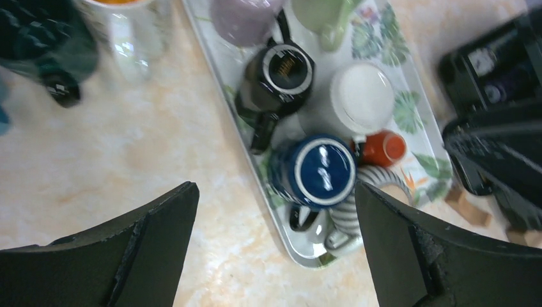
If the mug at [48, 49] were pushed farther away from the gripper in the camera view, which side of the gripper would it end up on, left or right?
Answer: left
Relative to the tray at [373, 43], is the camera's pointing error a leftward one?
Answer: yes
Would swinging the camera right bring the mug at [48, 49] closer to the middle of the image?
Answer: no
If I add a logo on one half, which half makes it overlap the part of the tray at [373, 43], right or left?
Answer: right
